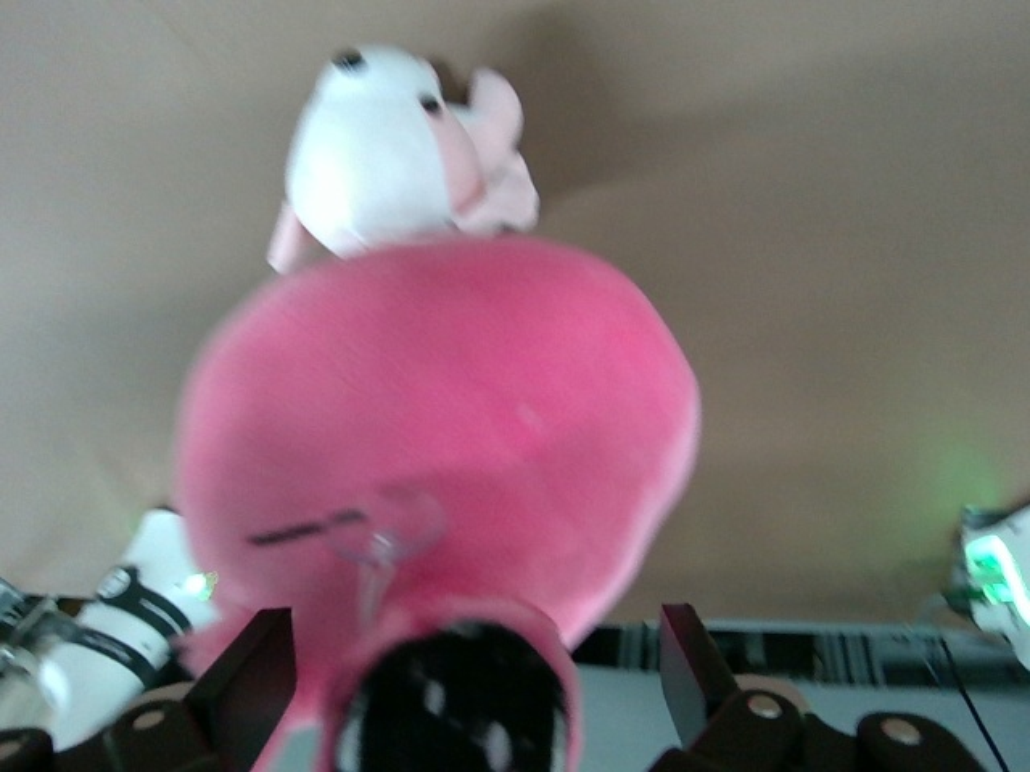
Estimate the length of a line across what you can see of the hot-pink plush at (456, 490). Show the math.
True size ~ 13.5 cm
Edges: (178, 454), (663, 517)
Size in pixels = sqrt((663 - 178)**2 + (517 - 454)**2) = 489 px
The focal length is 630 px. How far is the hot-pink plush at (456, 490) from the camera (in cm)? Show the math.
Depth = focal length * true size / size in pixels = 630 * 13.5 / 489 = 17.4 cm
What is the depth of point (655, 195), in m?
0.445
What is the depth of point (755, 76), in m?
0.383
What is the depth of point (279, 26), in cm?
42.5
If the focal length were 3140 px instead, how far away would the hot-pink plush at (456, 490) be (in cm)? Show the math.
Depth = focal length * true size / size in pixels = 3140 * 13.5 / 489 = 86.7 cm
